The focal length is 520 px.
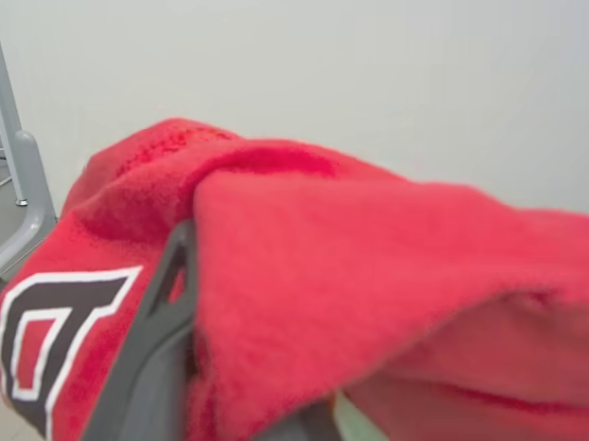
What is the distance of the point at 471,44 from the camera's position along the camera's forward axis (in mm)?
525

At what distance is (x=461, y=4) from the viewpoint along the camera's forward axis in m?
0.507

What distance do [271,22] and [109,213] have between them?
0.515 m

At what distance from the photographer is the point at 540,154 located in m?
0.566

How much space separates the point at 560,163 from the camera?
0.565 meters

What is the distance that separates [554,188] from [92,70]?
1.887ft

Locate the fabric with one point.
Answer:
(495, 278)

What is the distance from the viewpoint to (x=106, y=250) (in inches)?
4.00

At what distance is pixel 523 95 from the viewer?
1.766 ft

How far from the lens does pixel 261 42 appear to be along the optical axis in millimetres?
583

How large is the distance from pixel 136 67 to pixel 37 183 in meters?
0.315

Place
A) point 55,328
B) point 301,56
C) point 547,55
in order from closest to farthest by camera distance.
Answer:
point 55,328 → point 547,55 → point 301,56

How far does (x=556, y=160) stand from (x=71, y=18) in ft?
1.946

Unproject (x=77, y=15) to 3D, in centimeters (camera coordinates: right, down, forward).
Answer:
(-27.9, -26.6, 62.8)

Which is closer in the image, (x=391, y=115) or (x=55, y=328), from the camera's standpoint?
(x=55, y=328)

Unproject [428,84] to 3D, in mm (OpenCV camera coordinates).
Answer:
(135, -142, 557)

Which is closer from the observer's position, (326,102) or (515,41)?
(515,41)

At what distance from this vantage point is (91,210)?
0.101 metres
